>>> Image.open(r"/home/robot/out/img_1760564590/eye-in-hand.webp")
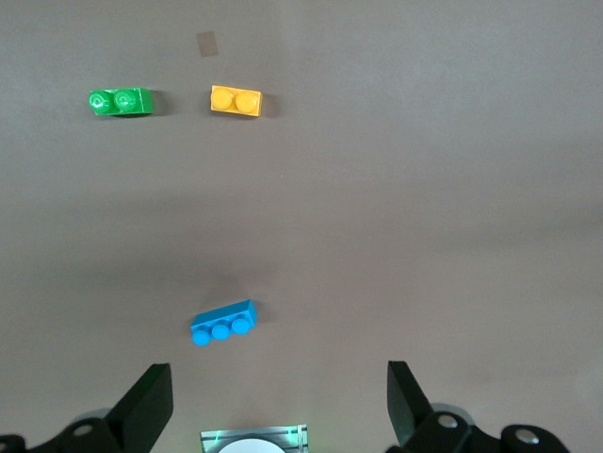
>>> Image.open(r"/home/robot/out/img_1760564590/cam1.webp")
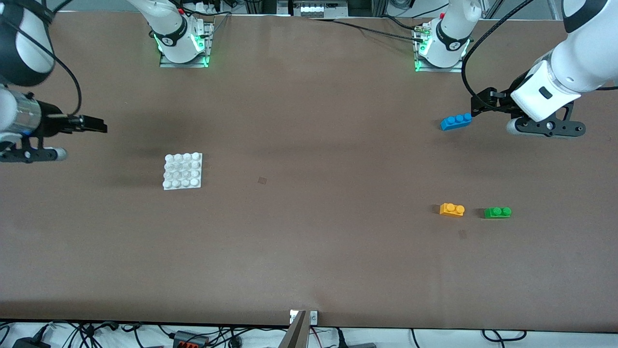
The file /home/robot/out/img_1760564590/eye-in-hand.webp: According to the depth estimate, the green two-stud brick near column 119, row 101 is 452 mm from the camera.
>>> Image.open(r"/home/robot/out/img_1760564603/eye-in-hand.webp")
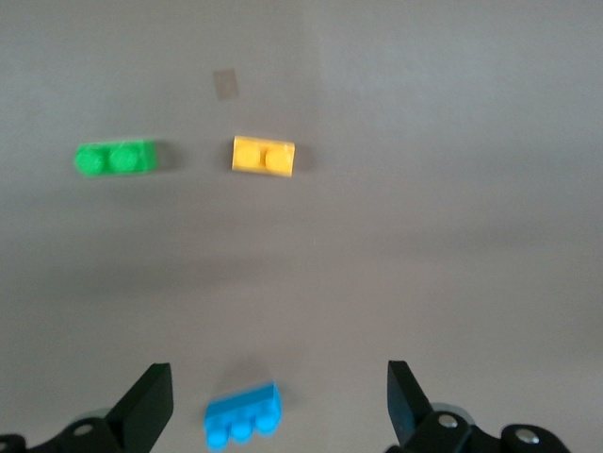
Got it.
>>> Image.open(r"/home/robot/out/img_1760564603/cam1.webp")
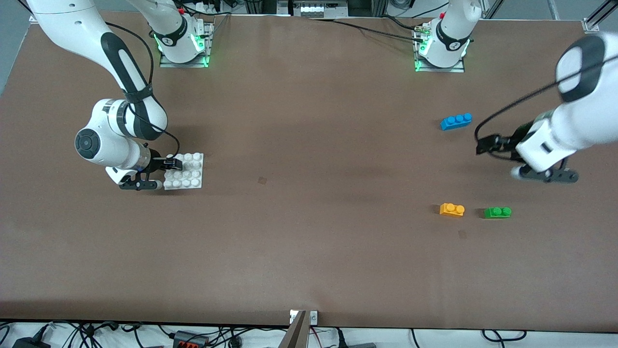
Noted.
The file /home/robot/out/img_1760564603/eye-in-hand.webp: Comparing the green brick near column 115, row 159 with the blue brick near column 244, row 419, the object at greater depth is the blue brick.
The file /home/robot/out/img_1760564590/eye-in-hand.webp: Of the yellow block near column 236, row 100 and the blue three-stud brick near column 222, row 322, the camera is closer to the yellow block.
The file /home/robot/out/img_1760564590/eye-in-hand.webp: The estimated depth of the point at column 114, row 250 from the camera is 561 mm.
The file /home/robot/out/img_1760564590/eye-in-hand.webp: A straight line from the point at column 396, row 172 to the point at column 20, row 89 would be 536 mm long.
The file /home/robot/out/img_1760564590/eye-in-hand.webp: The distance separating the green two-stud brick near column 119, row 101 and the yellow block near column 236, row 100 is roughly 145 mm.
